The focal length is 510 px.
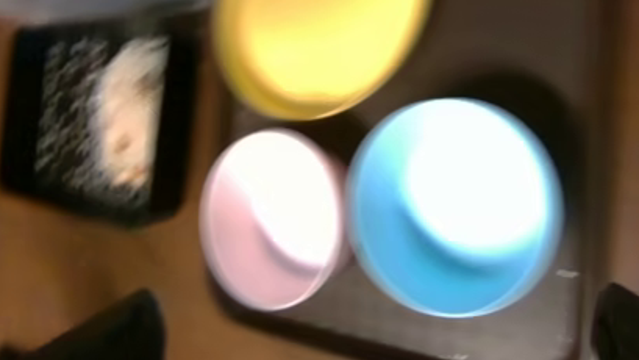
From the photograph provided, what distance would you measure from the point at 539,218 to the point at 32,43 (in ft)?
1.888

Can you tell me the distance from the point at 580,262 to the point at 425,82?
14.6 cm

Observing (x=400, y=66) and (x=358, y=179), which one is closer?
(x=358, y=179)

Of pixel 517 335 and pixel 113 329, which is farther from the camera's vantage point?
pixel 517 335

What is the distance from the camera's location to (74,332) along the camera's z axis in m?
0.080

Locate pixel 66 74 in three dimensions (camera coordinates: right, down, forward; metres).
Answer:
(-0.280, -0.118, 0.584)

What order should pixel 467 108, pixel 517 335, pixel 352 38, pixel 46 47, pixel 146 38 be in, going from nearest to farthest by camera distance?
pixel 467 108 < pixel 517 335 < pixel 352 38 < pixel 146 38 < pixel 46 47

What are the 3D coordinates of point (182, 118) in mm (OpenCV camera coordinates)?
(-120, -55, 459)

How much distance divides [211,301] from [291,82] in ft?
0.654

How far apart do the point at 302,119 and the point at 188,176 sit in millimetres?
139

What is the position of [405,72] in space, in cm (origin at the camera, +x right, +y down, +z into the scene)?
(5.9, -7.3, 33.9)

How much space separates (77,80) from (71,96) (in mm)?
20

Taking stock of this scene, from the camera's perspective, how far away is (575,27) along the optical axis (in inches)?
10.79

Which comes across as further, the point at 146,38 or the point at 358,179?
the point at 146,38

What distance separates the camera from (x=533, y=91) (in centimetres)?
28.9

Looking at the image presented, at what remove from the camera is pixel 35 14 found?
1.787ft

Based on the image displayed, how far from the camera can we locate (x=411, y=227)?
330 millimetres

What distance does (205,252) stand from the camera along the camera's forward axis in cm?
45.6

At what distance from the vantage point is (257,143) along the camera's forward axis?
365mm

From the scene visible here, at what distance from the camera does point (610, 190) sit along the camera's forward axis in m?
0.267

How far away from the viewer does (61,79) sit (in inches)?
23.23

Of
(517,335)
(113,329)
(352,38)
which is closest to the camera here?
(113,329)

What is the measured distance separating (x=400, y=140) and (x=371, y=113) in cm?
5.2
